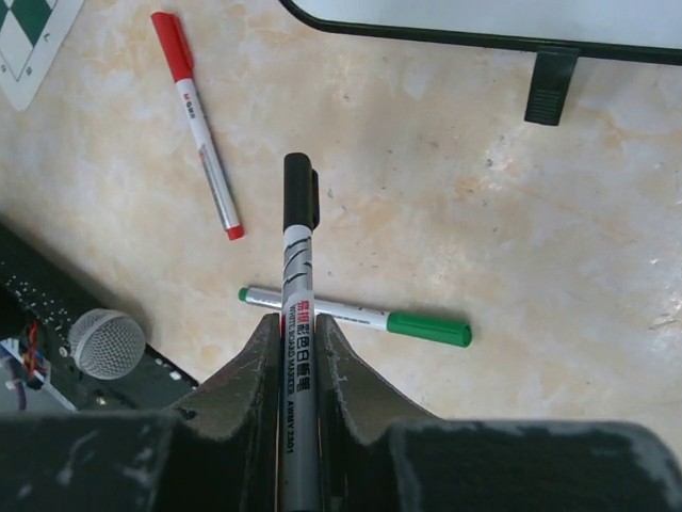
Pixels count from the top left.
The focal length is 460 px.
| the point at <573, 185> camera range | 20.0 cm. |
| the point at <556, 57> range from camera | 16.7 cm. |
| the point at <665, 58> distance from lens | 15.9 cm. |
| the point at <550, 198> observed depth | 20.5 cm. |
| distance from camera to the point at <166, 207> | 31.1 cm. |
